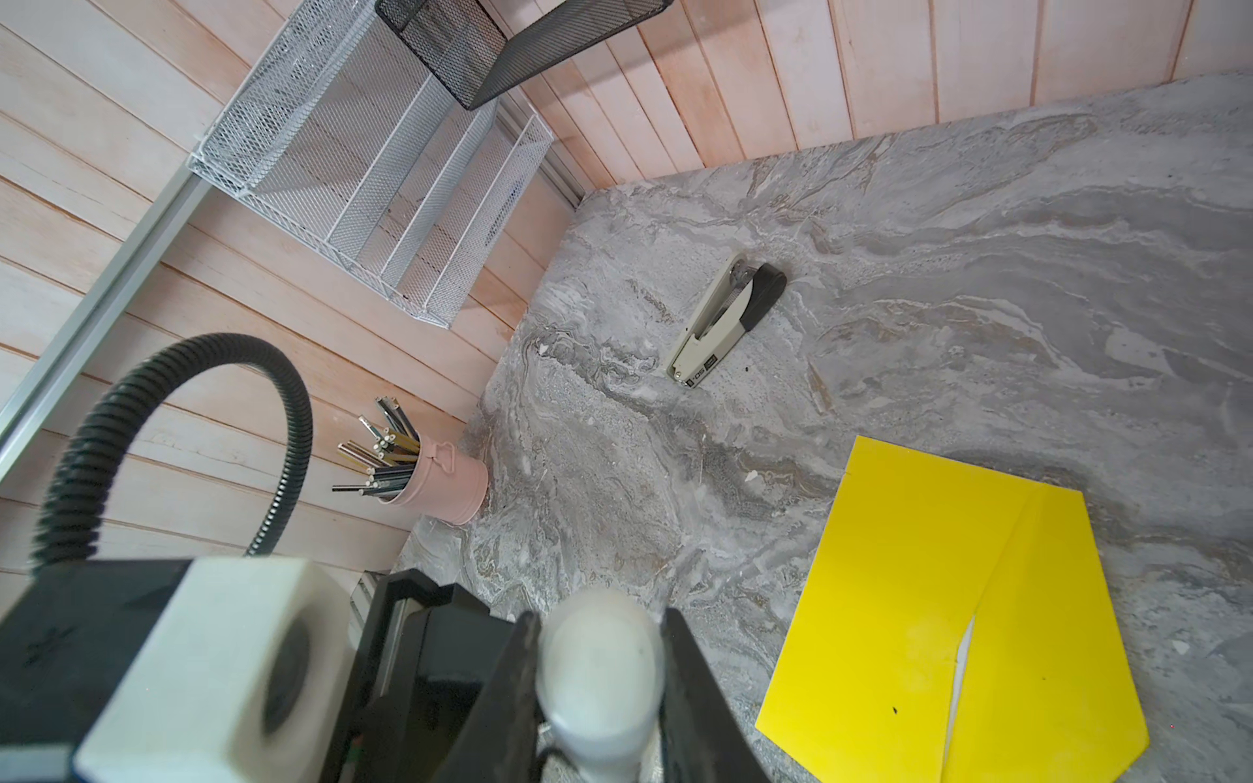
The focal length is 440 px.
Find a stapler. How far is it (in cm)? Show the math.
Location: (746, 289)
Edge pixels: (680, 382), (764, 263)
Apparent size = sqrt((764 - 680)^2 + (382 - 263)^2) = 146 px
Actual size ≈ 14.5 cm
Depth = focal length * actual size / apparent size = 440 * 14.5 / 146 = 43.7 cm
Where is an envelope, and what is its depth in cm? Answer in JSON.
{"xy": [955, 673], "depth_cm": 26.4}
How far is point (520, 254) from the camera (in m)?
0.82
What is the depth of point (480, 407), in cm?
72.4
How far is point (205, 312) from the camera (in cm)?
54.9
